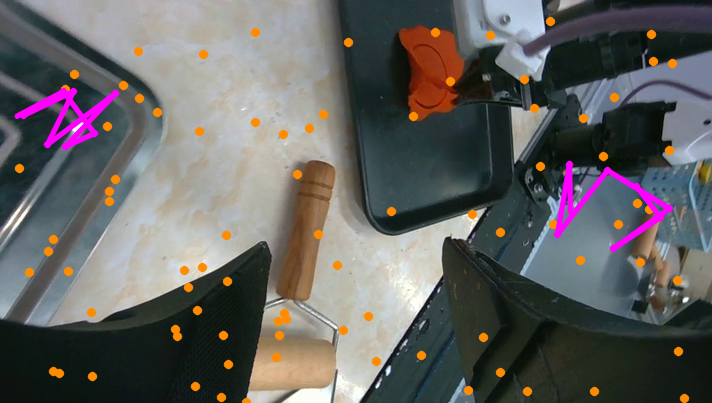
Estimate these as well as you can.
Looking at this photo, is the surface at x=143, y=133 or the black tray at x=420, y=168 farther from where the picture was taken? black tray at x=420, y=168
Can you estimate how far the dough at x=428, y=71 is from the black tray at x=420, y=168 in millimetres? 106
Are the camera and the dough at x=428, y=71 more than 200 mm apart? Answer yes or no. Yes
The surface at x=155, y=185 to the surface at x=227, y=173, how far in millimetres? 51
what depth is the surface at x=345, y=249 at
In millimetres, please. 353
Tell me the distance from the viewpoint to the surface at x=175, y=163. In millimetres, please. 263
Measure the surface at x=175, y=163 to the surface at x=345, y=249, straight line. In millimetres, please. 167
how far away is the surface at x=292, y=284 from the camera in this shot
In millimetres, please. 291
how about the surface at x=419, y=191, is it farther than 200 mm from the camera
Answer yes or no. Yes
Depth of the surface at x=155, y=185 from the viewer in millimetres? 257
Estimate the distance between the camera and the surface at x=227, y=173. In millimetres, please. 285
